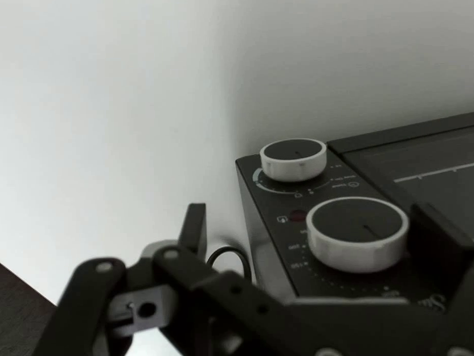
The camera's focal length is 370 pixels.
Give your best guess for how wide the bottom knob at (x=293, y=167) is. roughly 4.1cm
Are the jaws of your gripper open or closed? Open
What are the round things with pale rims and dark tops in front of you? Control knobs
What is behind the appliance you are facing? A pale wall
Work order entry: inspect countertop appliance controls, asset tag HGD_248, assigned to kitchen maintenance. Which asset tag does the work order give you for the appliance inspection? HGD_248
